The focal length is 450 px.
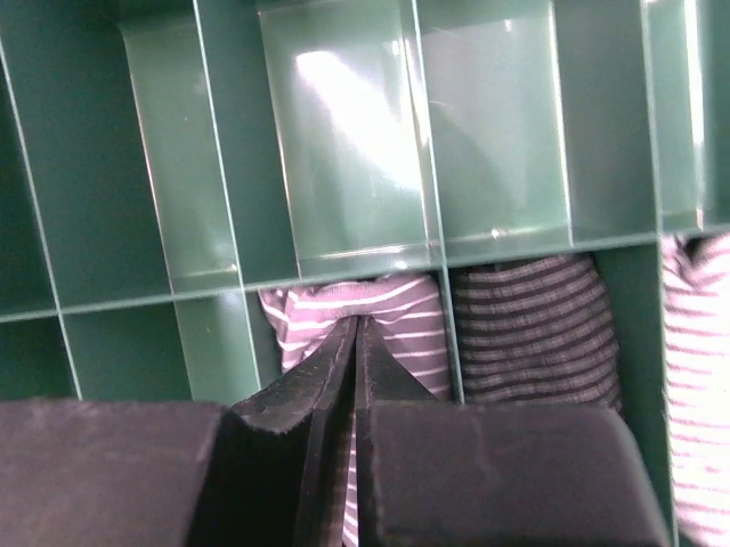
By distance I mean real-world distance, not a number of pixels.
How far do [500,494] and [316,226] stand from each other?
0.172 metres

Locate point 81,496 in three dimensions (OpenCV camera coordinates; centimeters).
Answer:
(-2.0, 1.5, 3.0)

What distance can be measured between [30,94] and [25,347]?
0.109 meters

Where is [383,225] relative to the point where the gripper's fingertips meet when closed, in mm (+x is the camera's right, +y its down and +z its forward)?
(10, -38, 44)

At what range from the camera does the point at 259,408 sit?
0.074 metres

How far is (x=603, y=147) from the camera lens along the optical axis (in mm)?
147

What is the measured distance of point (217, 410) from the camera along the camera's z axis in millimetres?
40

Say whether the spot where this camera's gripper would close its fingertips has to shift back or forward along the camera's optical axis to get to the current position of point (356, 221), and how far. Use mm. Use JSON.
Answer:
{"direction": "forward", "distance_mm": 45}

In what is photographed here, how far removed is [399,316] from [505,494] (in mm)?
103

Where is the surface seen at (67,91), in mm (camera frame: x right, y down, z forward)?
(-104, -61, 151)

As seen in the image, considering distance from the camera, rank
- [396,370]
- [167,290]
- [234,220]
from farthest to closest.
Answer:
[167,290] → [234,220] → [396,370]

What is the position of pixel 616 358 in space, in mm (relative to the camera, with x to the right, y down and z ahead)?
(80, 29, 147)

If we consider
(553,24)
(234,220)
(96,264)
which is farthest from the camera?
(553,24)

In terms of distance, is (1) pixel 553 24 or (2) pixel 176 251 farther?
(2) pixel 176 251

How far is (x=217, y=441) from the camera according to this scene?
4.1cm

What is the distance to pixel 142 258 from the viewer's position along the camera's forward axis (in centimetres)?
18.3

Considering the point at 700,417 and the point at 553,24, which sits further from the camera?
the point at 553,24

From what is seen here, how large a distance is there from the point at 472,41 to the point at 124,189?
151 millimetres

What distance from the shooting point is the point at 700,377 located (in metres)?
0.132

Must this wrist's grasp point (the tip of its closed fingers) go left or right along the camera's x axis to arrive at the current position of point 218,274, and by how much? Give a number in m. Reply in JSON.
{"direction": "left", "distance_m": 0.065}

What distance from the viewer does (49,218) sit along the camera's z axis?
0.136 m

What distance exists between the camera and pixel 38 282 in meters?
0.197

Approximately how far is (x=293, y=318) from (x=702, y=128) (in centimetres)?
17.3

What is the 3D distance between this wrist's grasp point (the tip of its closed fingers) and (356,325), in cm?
2.1

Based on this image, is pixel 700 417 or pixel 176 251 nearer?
pixel 700 417

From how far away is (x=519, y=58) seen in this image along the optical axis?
17.8 centimetres

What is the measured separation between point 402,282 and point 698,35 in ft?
0.502
